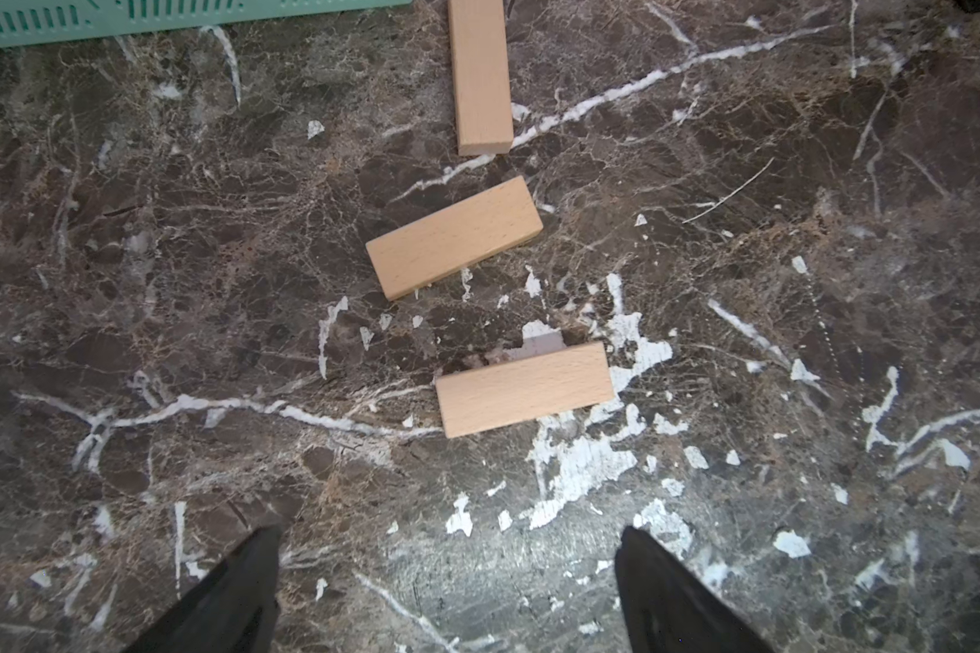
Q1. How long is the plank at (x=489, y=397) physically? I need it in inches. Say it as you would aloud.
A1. Three inches

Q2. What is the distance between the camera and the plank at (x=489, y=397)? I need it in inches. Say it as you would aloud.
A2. Eight inches

